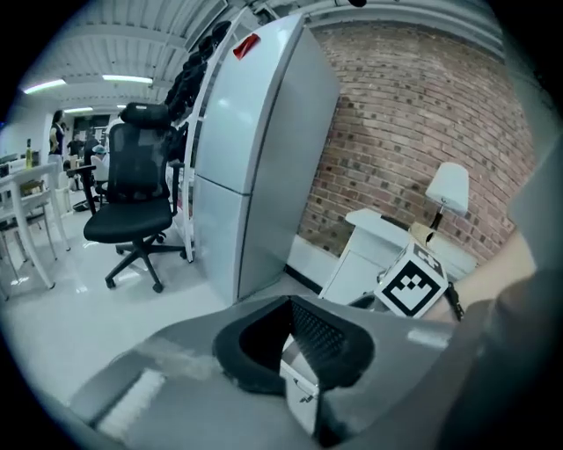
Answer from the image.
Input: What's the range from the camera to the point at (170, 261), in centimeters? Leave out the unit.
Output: 84.5
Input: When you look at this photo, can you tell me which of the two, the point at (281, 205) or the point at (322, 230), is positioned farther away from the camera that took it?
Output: point at (322, 230)
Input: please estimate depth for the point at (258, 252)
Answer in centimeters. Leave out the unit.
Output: 69.6
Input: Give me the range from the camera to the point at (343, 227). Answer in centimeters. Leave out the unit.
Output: 84.1
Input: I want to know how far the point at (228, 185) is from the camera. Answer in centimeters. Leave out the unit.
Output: 48.0
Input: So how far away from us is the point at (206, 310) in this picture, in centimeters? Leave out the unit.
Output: 63.4
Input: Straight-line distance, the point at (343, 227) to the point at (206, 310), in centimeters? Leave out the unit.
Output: 100.0
